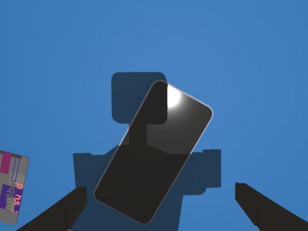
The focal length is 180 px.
the phone at [153, 152] observed depth - 20.1 cm
the card at [11, 184] depth from viewpoint - 21.6 cm
pixel [261, 179] observed depth - 21.0 cm
